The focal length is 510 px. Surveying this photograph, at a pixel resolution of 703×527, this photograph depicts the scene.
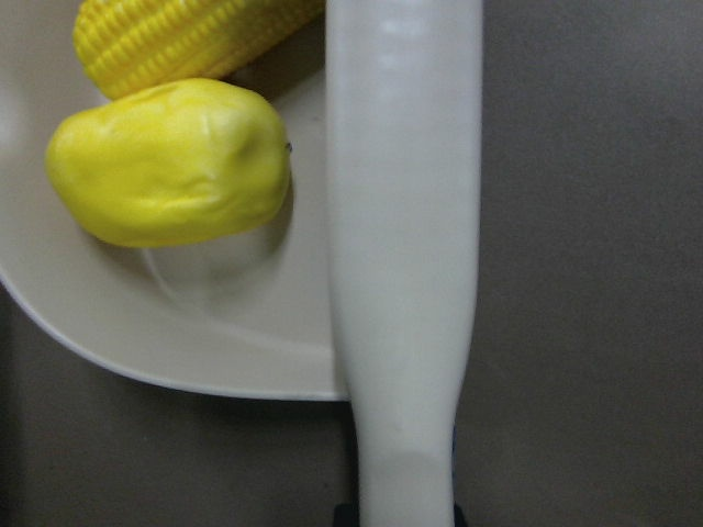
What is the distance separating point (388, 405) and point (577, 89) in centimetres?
13.6

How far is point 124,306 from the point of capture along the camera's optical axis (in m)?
0.22

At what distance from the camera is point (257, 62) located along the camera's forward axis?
220 millimetres

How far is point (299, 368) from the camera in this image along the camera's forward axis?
203mm

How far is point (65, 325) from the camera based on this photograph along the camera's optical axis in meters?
0.20

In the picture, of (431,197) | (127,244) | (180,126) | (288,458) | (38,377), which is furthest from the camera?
(38,377)

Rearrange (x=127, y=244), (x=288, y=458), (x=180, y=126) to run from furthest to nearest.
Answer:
(x=288, y=458), (x=127, y=244), (x=180, y=126)

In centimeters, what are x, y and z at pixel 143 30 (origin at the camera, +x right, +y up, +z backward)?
(-7.7, 8.5, -18.5)

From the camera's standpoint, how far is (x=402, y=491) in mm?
121

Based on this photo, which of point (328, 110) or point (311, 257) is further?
point (311, 257)

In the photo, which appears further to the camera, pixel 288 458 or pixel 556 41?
pixel 288 458

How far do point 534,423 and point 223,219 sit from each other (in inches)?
5.55

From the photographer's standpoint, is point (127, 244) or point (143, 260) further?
point (143, 260)

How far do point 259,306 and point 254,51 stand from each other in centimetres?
10.6

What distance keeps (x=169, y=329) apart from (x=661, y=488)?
0.664 feet

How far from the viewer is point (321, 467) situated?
226 mm

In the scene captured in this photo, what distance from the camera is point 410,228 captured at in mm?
119

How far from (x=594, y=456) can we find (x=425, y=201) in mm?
132

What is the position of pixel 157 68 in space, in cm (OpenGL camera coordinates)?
(-7.4, 7.3, -19.2)

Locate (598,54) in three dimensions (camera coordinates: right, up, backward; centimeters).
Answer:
(8.7, 7.4, -18.1)

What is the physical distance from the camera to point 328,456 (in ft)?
0.74

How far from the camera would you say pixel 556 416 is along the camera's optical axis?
19.2 cm

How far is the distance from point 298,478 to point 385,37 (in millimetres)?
191
